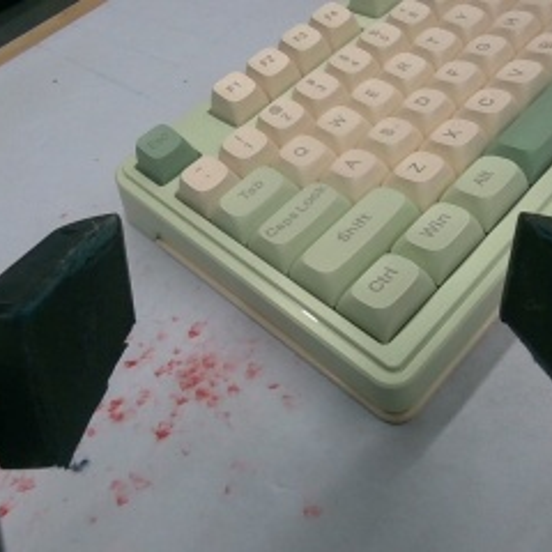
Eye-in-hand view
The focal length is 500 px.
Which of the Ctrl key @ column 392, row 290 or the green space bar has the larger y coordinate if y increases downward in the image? The Ctrl key
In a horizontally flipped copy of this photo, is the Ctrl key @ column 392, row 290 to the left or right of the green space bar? Right
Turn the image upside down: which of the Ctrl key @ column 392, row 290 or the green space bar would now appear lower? The green space bar
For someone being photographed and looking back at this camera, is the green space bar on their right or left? Left
